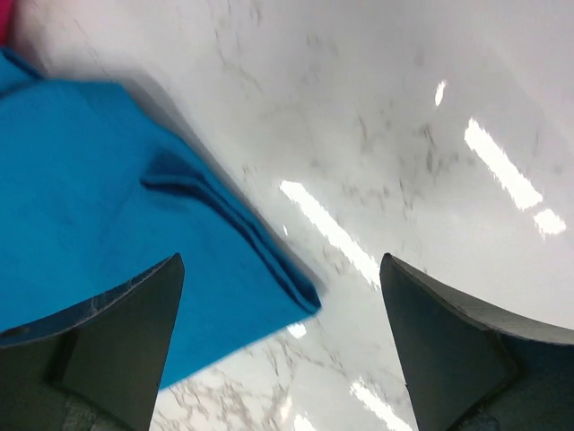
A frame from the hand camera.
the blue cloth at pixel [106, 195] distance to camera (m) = 0.23
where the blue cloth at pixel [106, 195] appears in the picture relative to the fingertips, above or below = above
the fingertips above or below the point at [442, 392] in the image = above
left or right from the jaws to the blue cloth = left
